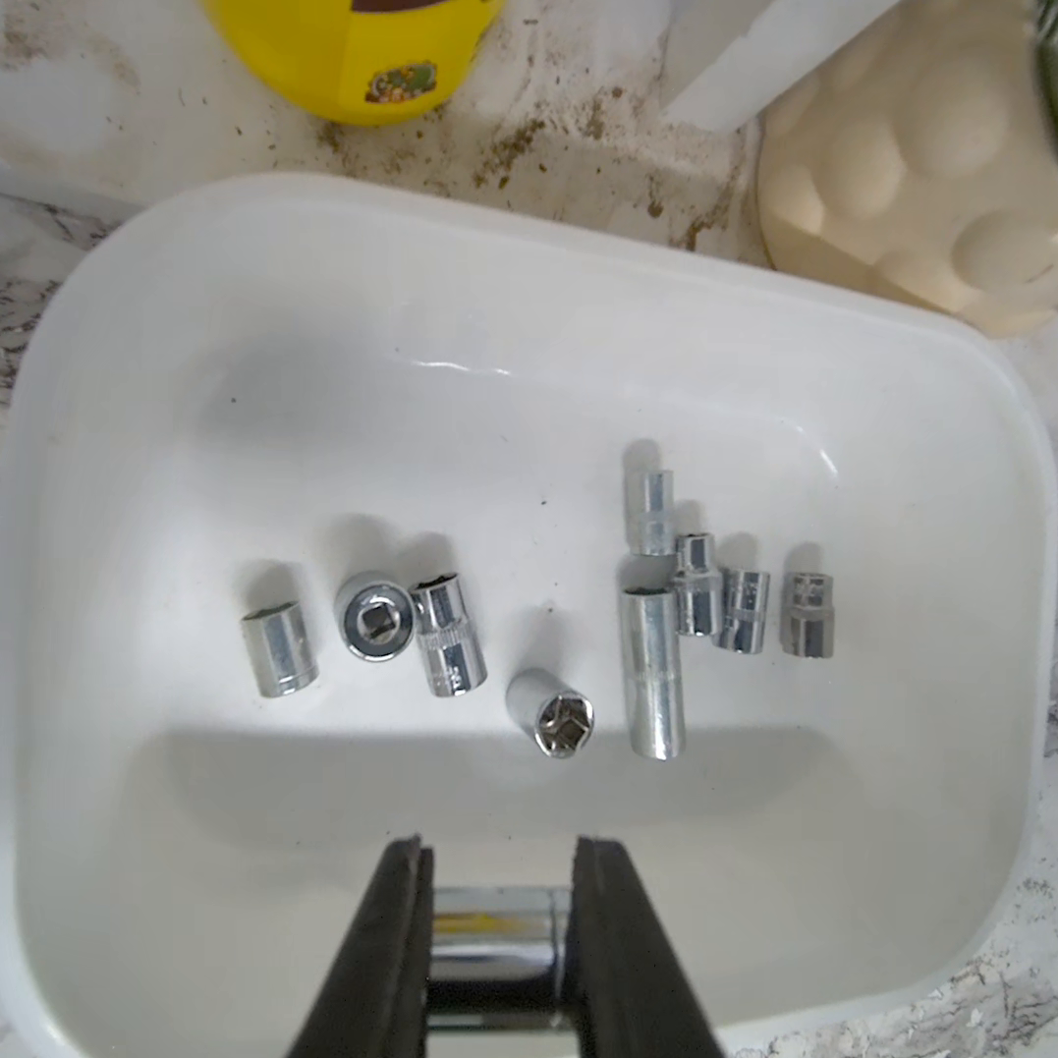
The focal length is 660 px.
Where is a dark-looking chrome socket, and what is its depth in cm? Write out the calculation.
Location: (444, 628)
Edge pixels: (429, 581), (462, 693)
Size in pixels = √((462 - 429)² + (693 - 581)²) = 117 px
Real size ≈ 3.3 cm
Distance from the camera = focal length × real size / size in pixels = 660 × 3.3 / 117 = 18.6 cm
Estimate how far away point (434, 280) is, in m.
0.146
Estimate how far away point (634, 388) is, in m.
0.205
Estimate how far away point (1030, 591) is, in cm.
18.0
